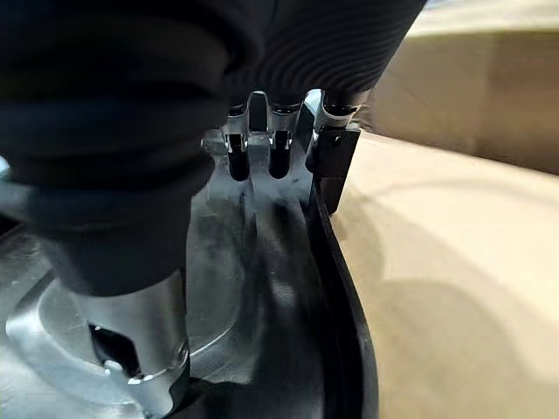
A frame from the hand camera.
Query: If you measured from the camera, would the surface at (x=212, y=60) or the surface at (x=490, y=403) be closer?
Result: The surface at (x=212, y=60).
Query: How much distance lies between the surface at (x=243, y=129) and the surface at (x=168, y=392), point to point?
Result: About 12.0 centimetres.
Query: the depth at the surface at (x=243, y=129)?
Result: About 14.6 centimetres.
Query: The surface at (x=168, y=392) or the surface at (x=46, y=293), farther from camera?
Result: The surface at (x=46, y=293).
Query: Tell me the distance between the surface at (x=249, y=199) and the surface at (x=212, y=60).
Result: About 12.3 centimetres.
Query: With the surface at (x=303, y=60) as zero, what's the depth of the surface at (x=249, y=199)?
Result: About 10.0 centimetres.
Query: distance from the surface at (x=303, y=60) to the surface at (x=490, y=403)?
Result: About 11.1 centimetres.
